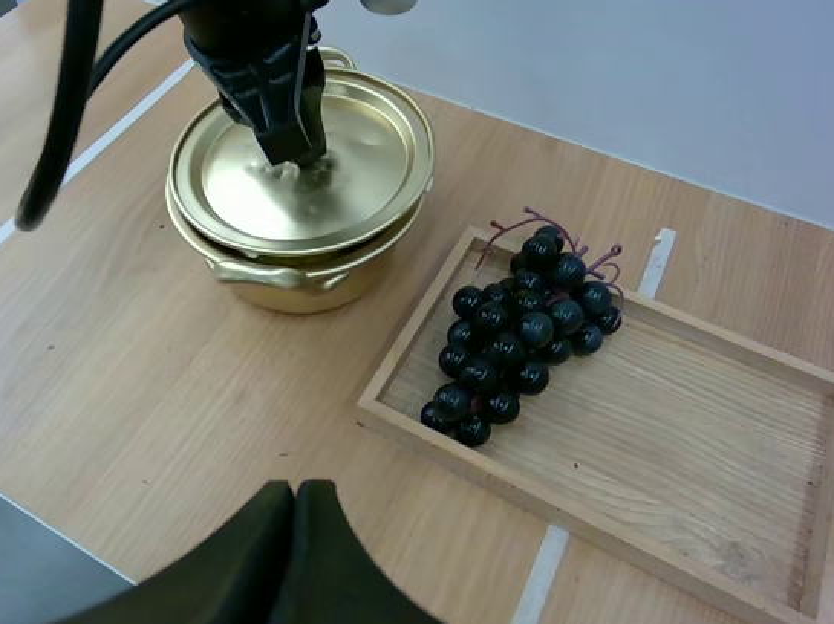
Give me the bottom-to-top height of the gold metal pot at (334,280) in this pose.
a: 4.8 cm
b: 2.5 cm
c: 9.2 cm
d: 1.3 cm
c: 9.2 cm
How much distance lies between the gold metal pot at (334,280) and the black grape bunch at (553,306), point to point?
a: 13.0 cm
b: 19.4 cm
a: 13.0 cm
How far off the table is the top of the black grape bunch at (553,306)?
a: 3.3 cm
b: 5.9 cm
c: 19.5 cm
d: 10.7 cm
b: 5.9 cm
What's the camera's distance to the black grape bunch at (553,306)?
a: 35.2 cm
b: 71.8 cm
a: 35.2 cm
